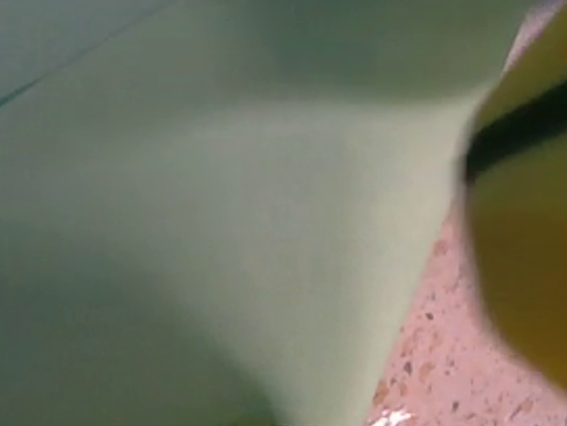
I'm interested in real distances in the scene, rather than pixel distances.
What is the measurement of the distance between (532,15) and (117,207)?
2.52 inches

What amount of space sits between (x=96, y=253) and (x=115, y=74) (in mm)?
17

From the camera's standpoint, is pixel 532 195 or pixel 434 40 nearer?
pixel 532 195

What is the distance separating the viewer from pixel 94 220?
0.074m

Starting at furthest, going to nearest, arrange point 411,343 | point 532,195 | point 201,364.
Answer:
point 411,343, point 201,364, point 532,195

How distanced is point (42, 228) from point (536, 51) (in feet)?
0.148

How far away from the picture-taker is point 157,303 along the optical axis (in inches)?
3.15

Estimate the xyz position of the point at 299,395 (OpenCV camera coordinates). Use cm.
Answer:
(0.2, 2.1, 9.5)

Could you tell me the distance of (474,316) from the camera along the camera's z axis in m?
0.115

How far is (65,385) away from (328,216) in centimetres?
3.4

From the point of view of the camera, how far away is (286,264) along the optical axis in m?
0.089

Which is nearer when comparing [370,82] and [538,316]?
[538,316]

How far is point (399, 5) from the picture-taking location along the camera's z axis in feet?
0.298

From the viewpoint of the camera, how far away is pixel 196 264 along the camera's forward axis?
82 mm

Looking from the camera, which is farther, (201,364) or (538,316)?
(201,364)

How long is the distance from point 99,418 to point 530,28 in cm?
7.3

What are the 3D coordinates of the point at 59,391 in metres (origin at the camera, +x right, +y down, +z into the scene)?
(-0.021, 0.016, 0.076)

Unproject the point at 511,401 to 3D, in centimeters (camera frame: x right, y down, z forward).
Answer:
(3.5, 2.9, 12.6)

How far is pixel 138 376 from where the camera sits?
81 millimetres

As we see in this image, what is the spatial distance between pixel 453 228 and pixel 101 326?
5.0 cm

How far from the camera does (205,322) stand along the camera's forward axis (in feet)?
0.276

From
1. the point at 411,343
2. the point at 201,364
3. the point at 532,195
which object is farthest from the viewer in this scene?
the point at 411,343

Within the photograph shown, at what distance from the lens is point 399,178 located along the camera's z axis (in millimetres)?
97
